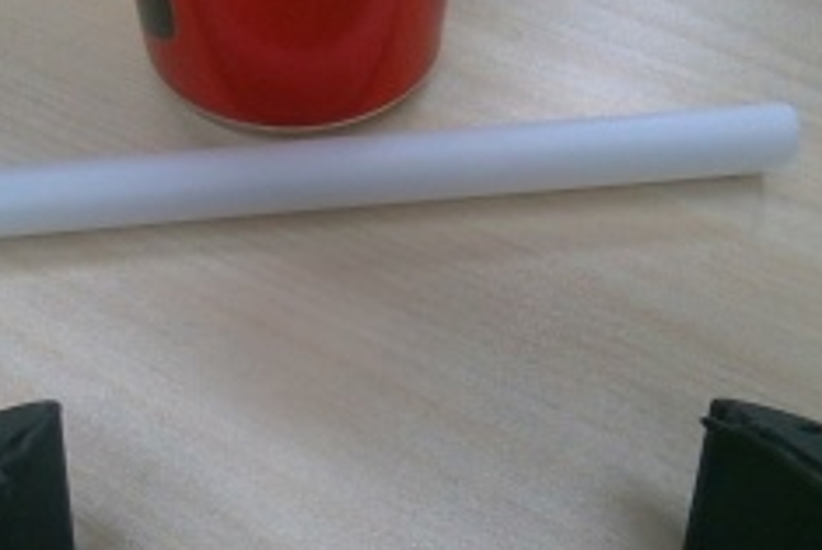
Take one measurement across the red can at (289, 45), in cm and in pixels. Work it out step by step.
Actual span ≈ 5.1 cm
Edges: (148, 45), (435, 45)
Span in pixels = 435 − 148 = 287 px
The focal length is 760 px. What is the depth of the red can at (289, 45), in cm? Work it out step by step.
Depth = focal length × actual span / span in pixels = 760 × 5.1 / 287 = 13.5 cm
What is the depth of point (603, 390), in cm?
11.5
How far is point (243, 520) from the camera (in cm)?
10.5
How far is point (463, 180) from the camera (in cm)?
12.5
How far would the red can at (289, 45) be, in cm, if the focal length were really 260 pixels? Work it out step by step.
Depth = focal length × actual span / span in pixels = 260 × 5.1 / 287 = 4.6 cm
